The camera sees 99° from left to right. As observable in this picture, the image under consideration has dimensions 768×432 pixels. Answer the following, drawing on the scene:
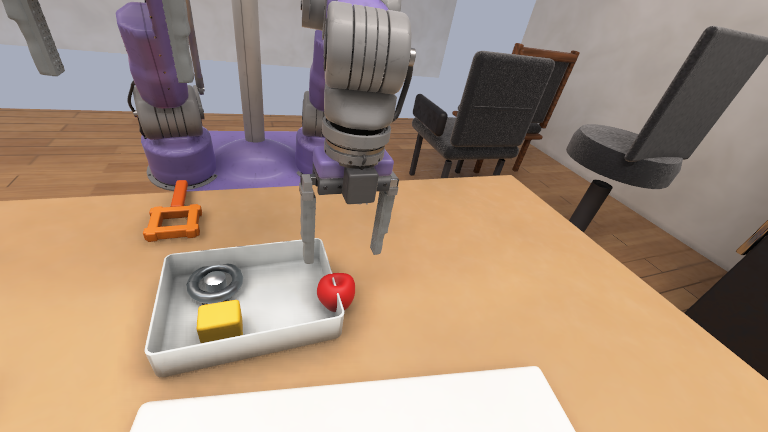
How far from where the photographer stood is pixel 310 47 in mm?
4848

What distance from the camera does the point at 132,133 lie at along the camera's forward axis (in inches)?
100.55

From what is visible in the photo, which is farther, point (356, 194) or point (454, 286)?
point (454, 286)

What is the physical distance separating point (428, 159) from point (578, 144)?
1.501 m

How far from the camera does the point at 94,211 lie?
0.581 m

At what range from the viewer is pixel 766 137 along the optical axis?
80.28 inches

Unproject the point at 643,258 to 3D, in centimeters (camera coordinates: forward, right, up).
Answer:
(223.6, 176.2, -28.9)

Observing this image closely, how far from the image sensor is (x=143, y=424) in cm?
32.6

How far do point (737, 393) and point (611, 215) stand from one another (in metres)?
2.568

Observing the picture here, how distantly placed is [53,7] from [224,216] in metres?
5.187

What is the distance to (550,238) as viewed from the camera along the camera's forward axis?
2.398 feet

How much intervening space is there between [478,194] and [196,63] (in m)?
0.728

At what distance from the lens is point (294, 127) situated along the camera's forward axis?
3.118 metres

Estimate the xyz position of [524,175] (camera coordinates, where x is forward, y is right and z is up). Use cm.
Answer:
(303.3, 129.4, 37.3)

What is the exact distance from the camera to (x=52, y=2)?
3694mm

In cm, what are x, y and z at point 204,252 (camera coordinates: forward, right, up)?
(47.9, -26.1, -5.3)

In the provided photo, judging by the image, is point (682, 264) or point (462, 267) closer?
point (462, 267)

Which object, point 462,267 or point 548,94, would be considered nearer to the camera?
point 462,267

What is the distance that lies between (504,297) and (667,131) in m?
1.352

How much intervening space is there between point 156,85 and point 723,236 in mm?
3243

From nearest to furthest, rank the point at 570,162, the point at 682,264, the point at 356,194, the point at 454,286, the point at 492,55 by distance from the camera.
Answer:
the point at 356,194, the point at 454,286, the point at 492,55, the point at 682,264, the point at 570,162

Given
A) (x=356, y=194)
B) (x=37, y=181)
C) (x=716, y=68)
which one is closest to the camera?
(x=356, y=194)

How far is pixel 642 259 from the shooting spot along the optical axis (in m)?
2.225
